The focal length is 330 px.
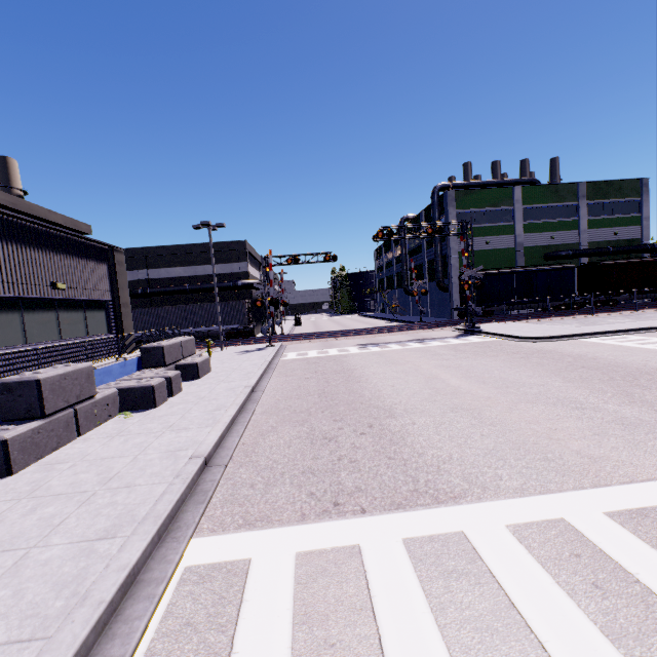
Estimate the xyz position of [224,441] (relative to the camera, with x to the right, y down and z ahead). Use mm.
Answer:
(-2523, 2746, 7953)

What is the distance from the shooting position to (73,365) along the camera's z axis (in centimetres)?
877

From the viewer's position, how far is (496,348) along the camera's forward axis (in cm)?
1825

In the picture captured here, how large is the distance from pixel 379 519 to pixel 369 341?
72.1ft

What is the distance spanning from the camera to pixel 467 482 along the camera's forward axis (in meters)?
5.50

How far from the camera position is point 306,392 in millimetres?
12180

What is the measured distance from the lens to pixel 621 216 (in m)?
39.7

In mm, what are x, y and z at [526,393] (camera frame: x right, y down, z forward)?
(5978, 1972, 9938)

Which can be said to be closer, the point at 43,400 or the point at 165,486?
the point at 165,486

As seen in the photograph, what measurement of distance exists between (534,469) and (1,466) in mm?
10131

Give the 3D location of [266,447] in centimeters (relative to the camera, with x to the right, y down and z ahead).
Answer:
(-144, 275, 762)

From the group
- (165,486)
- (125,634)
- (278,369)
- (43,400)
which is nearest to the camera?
(125,634)

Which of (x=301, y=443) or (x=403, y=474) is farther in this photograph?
(x=301, y=443)

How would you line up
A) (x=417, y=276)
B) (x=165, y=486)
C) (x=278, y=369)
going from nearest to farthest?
(x=165, y=486)
(x=278, y=369)
(x=417, y=276)

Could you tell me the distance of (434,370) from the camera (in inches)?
558

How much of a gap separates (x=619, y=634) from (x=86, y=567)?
560cm

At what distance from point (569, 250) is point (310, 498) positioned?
146 ft

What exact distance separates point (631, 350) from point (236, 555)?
18.3 m

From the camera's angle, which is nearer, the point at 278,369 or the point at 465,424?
the point at 465,424

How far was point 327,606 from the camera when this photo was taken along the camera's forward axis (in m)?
3.46

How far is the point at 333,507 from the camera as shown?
16.8 ft

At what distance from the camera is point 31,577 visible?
3848 mm

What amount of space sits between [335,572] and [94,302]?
14869mm
